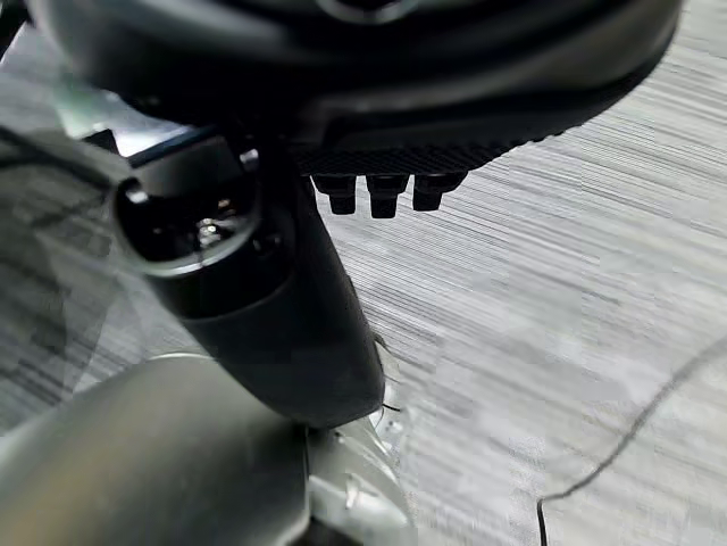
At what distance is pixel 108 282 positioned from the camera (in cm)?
74.5

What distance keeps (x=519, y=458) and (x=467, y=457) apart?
8.3 centimetres

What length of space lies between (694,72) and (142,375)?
38.91 inches

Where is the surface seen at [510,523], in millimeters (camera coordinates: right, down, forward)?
(236, 383, 548)

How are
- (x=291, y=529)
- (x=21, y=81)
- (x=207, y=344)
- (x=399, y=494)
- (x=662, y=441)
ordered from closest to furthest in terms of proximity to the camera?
(x=207, y=344) < (x=291, y=529) < (x=399, y=494) < (x=662, y=441) < (x=21, y=81)

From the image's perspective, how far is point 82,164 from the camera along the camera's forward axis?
82.6cm

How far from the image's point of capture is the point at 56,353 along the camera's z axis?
2.386 feet

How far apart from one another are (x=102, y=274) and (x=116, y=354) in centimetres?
18.3

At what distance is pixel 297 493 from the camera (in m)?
0.086

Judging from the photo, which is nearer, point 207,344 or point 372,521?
point 207,344

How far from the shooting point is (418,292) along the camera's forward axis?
0.641m

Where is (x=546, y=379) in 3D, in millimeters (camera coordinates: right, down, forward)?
(312, 160, 581)

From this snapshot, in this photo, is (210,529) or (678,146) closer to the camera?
(210,529)

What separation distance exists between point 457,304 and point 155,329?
60.8 cm

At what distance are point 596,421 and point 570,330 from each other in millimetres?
149

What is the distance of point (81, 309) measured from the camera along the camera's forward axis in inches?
29.18

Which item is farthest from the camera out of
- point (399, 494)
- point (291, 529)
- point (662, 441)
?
point (662, 441)

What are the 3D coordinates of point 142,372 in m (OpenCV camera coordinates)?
(-0.086, 0.034, 0.133)

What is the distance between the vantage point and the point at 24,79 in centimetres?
91.8

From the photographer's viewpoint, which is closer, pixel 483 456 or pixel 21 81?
pixel 483 456

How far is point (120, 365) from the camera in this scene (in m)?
0.698

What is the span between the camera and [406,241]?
66.6cm
